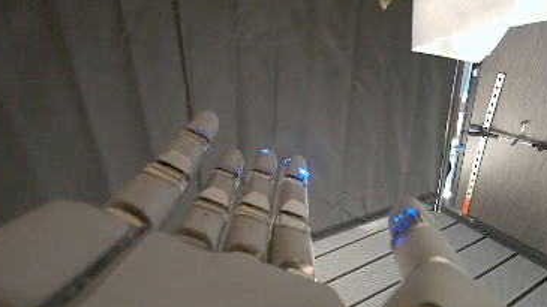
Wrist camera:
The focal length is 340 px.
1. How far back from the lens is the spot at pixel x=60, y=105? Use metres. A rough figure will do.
0.57 metres
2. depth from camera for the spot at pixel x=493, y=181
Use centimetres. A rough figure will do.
191 centimetres
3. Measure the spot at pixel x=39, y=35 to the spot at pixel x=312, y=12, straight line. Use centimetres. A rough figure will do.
48 centimetres
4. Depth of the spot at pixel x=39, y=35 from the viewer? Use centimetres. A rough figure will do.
54 centimetres
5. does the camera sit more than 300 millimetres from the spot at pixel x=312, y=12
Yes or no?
Yes
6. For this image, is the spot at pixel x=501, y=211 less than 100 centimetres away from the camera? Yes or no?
No
